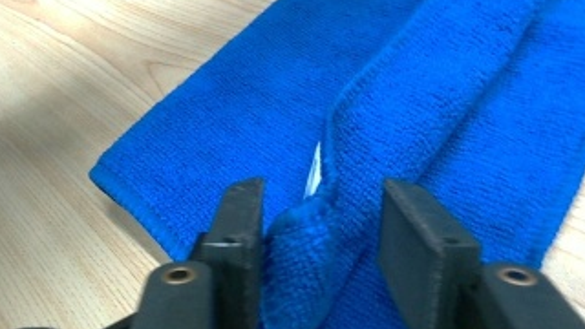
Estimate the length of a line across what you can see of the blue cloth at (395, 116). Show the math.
Actual size ≈ 15.1 cm
Edge pixels: (248, 28), (562, 216)
Size in pixels = sqrt((562 - 248)^2 + (216 - 28)^2) = 366 px
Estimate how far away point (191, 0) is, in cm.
23.3
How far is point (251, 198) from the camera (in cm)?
9.0
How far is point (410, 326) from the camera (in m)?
0.077
